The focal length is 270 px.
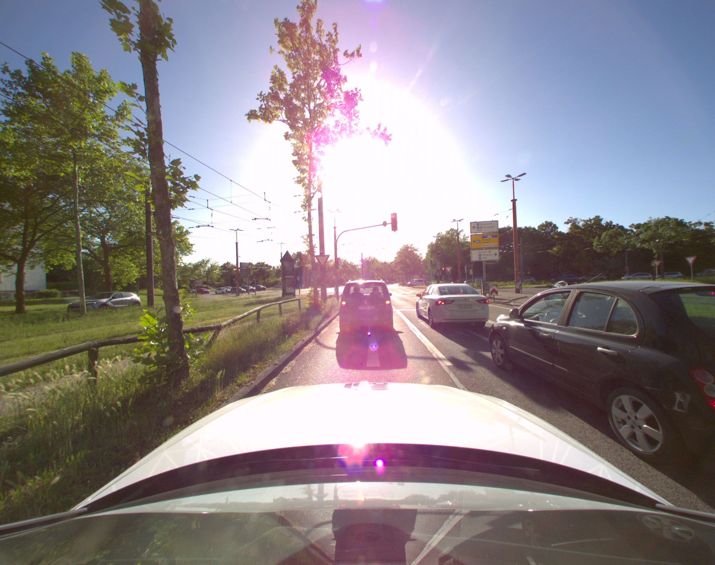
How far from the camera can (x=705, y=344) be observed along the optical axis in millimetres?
2102

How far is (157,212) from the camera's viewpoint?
11.8 ft

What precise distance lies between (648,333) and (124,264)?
141ft

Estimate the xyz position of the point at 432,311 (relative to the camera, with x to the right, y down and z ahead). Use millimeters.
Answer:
(2272, 972, 8729)

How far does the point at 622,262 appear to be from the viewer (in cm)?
5612

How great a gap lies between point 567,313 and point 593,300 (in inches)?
12.1

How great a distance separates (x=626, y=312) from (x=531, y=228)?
263 feet

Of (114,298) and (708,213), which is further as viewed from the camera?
(708,213)

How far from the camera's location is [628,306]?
8.48 ft

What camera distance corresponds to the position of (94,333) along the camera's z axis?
8009 millimetres

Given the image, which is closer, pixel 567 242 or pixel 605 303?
pixel 605 303

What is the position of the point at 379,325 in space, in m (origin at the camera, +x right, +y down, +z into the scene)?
(0.55, 1.39, 8.52)

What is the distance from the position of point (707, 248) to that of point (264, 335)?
81.7 m

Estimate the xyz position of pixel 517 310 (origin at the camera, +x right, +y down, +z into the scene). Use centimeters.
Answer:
(251, 48, 434)

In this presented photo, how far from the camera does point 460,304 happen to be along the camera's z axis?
8251 mm

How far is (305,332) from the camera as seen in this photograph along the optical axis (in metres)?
7.54

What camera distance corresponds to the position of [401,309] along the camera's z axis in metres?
14.7

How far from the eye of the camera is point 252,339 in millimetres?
5881

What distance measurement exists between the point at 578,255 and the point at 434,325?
66.6 m

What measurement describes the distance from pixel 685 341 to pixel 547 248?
227 feet

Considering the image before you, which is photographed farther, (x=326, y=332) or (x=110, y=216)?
(x=110, y=216)

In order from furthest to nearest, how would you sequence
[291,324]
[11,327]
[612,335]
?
[11,327] → [291,324] → [612,335]

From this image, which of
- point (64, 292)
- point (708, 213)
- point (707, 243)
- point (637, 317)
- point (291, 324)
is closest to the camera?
point (637, 317)
